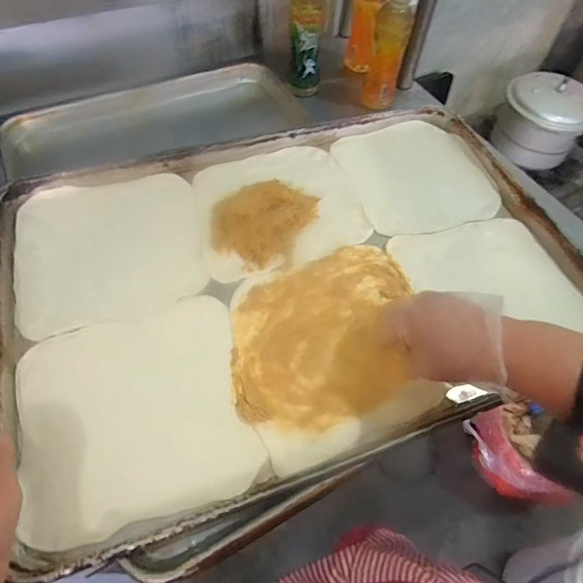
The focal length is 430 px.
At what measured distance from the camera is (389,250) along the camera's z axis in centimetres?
48.9

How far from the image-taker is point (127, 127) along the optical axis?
65.0 cm

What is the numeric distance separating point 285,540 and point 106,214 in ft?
3.504

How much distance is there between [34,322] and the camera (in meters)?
0.422

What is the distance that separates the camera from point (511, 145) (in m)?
1.433

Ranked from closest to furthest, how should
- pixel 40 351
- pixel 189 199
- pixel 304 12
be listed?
pixel 40 351
pixel 189 199
pixel 304 12

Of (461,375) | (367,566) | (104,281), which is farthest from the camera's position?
(104,281)

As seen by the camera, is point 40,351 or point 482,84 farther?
point 482,84

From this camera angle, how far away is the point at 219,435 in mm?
378

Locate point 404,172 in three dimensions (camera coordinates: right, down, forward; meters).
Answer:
(0.150, -0.157, 0.562)

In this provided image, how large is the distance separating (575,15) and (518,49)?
22.3 centimetres

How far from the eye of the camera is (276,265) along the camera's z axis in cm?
47.2

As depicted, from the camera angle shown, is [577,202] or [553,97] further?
[577,202]

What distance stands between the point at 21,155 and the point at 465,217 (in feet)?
1.993

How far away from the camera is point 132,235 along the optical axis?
489 mm

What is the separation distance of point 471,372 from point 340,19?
1031 millimetres

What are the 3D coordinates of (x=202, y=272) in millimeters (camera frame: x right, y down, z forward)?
(-95, -21, 466)

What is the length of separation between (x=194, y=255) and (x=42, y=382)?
0.614ft

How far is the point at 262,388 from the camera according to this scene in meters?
0.395

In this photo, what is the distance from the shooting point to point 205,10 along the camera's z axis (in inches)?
35.35

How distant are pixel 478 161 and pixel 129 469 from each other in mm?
548

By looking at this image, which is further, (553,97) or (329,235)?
(553,97)

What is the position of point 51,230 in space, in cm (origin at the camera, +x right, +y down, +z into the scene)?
(-26.9, -6.9, 48.9)
